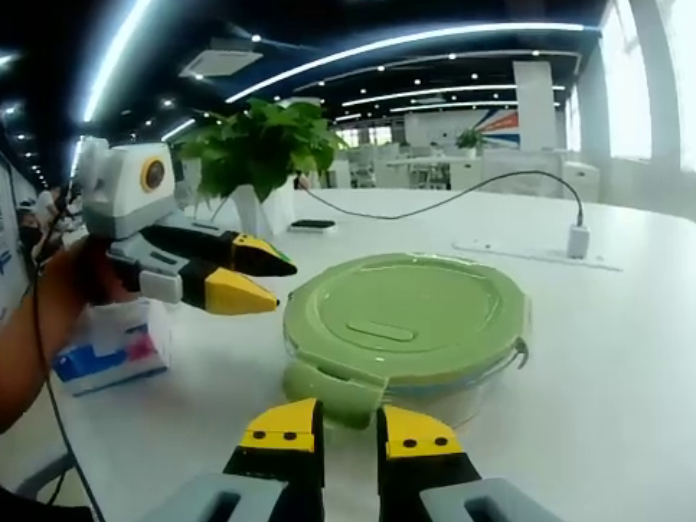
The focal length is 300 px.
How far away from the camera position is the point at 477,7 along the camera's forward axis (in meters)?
2.474

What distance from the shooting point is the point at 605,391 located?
15.6 cm

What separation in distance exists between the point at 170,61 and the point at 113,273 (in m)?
4.570

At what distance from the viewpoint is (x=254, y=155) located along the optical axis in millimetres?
560

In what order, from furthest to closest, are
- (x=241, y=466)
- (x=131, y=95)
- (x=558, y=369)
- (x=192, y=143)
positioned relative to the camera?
1. (x=131, y=95)
2. (x=192, y=143)
3. (x=558, y=369)
4. (x=241, y=466)

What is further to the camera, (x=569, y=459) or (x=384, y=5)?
(x=384, y=5)

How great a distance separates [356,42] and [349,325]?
453.5 centimetres

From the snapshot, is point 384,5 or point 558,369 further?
point 384,5

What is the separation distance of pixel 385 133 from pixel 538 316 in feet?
19.419

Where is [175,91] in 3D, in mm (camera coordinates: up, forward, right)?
(2799, 3907, -2919)

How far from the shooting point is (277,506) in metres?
0.047

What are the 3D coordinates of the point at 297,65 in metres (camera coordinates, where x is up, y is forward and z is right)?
(3.062, 4.041, -0.826)

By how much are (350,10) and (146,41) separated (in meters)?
2.541

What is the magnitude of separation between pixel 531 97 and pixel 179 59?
519.3 centimetres

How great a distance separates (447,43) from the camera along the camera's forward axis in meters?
3.460

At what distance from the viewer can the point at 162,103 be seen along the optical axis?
13.533 ft

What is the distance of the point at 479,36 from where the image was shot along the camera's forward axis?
3140 mm

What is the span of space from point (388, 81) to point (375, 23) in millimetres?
2142

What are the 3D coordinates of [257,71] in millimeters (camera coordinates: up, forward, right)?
(2995, 4011, -1475)

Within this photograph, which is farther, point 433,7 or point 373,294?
point 433,7

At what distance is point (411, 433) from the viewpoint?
0.082 metres

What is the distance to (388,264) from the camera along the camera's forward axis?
25.5 centimetres

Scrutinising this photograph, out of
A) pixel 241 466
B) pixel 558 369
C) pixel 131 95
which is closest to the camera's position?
pixel 241 466
